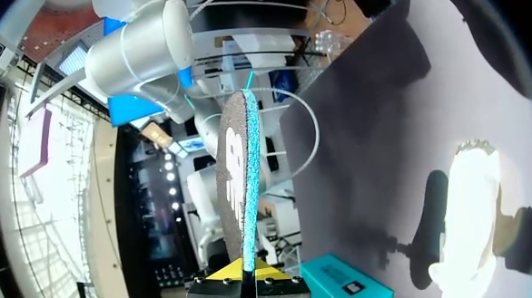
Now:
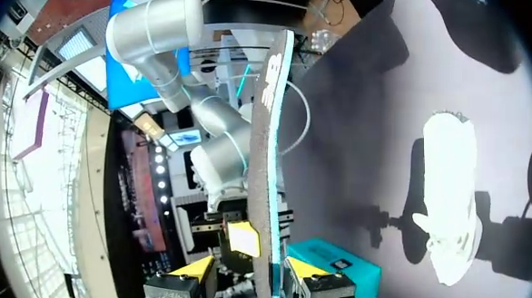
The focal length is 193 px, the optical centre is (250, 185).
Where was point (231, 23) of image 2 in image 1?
[230, 29]
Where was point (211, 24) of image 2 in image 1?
[209, 32]
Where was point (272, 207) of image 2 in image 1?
moved
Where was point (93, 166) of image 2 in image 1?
[103, 175]
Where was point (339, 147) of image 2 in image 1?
[350, 166]
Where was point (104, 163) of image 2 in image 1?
[114, 172]
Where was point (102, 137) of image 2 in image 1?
[110, 147]
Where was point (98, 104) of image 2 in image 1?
[104, 115]
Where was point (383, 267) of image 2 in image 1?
[396, 291]
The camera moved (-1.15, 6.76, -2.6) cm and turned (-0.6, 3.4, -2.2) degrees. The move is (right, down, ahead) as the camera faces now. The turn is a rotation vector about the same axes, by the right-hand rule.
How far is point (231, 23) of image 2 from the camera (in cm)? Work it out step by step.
Same point in image 1: (230, 29)
Lens distortion: too large to triangulate
Estimated depth: about 130.3 cm
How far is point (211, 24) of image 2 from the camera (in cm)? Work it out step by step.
Same point in image 1: (209, 32)
Lens distortion: too large to triangulate
Estimated depth: about 128.1 cm
